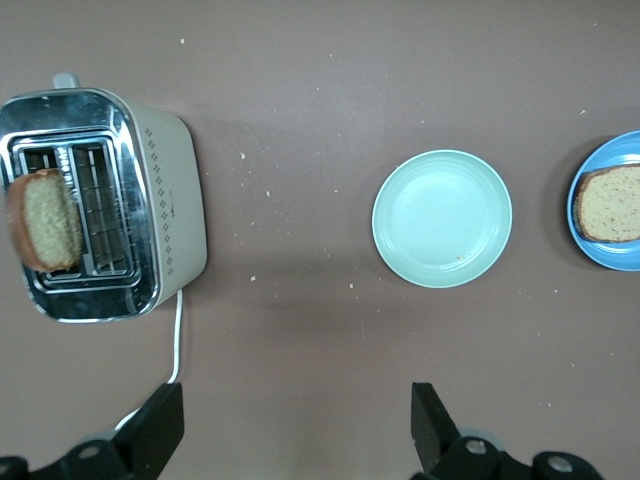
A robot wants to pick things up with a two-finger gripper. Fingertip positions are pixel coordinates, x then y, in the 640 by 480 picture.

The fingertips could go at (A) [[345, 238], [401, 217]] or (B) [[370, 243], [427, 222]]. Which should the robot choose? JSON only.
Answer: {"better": "B", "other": "slips"}

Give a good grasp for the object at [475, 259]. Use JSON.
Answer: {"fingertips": [[437, 206], [469, 151]]}

